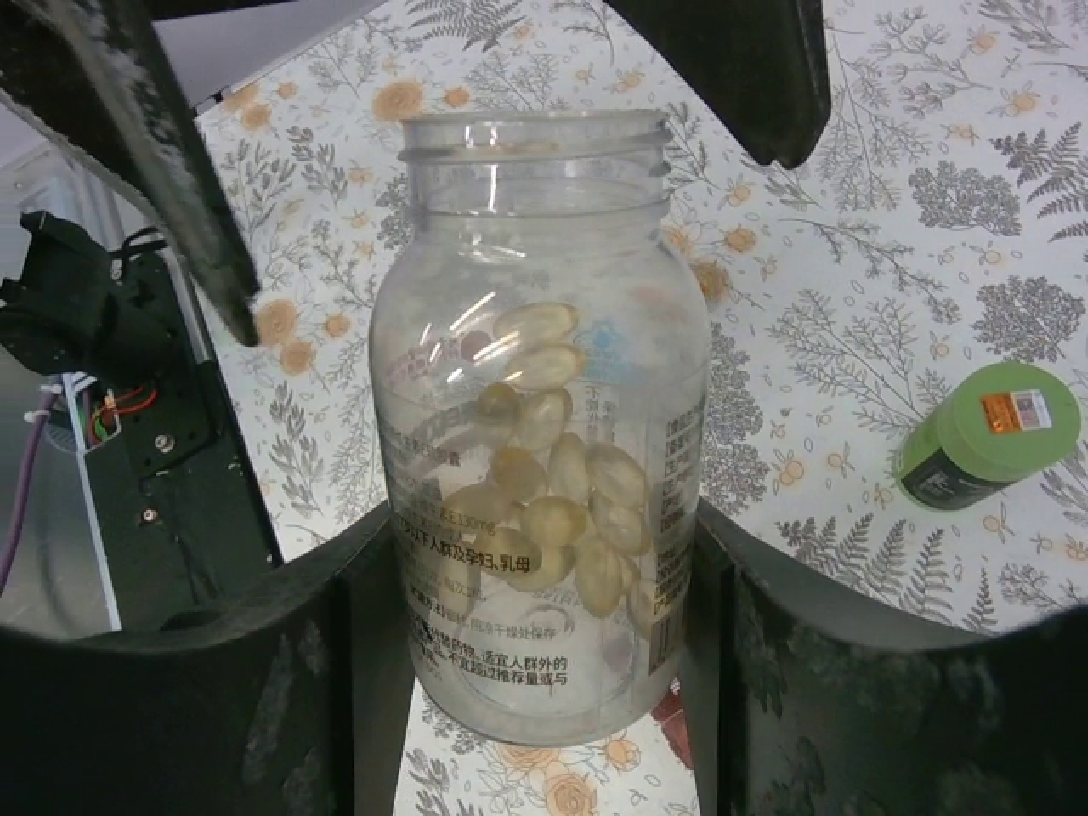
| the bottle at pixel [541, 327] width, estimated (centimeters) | 5 |
